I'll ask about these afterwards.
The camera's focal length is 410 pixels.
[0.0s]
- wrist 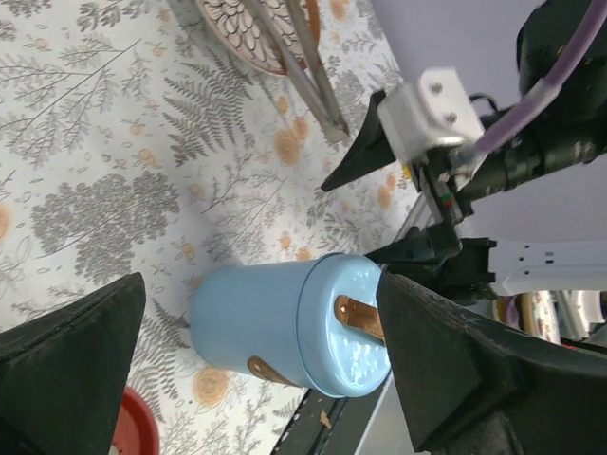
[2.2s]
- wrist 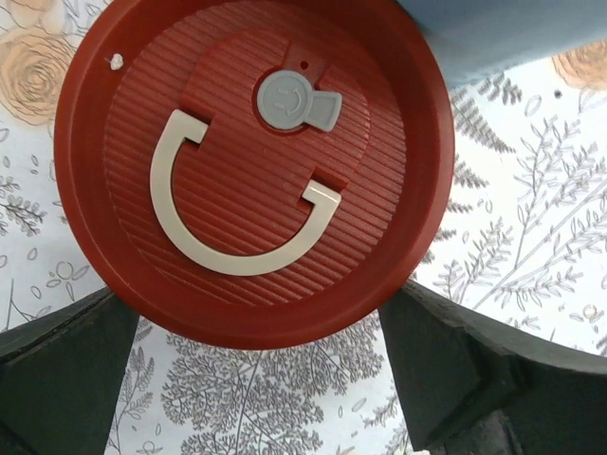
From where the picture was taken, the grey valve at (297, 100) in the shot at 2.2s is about 11.0 centimeters away.
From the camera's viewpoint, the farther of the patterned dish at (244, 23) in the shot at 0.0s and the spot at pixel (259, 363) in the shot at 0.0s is the patterned dish at (244, 23) in the shot at 0.0s.
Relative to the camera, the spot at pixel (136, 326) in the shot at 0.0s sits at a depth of 13.4 centimeters.
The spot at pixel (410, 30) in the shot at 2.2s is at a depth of 10.7 centimeters.
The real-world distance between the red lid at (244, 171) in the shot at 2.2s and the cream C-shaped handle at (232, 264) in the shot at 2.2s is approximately 2.6 centimeters.
